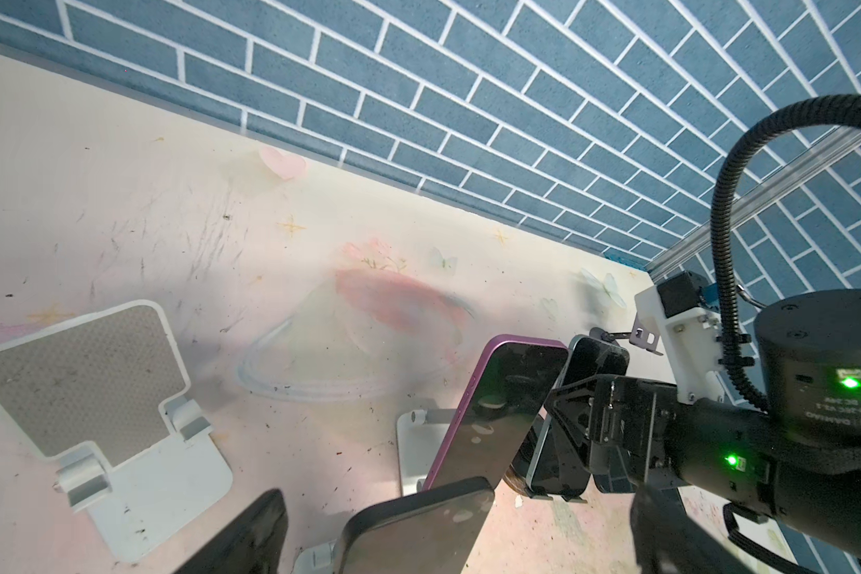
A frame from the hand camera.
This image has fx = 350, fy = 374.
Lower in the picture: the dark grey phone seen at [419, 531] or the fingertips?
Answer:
the dark grey phone seen at [419, 531]
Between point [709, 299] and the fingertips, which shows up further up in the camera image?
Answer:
point [709, 299]
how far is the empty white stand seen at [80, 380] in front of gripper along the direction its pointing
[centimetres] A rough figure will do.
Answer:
about 7 centimetres
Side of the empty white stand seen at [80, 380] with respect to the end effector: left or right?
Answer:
left
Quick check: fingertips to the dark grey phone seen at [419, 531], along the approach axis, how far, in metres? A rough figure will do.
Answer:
about 0.03 metres
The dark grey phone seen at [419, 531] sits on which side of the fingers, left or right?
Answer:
left
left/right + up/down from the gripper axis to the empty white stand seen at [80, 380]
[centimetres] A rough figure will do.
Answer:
left 18 centimetres; down 2 centimetres
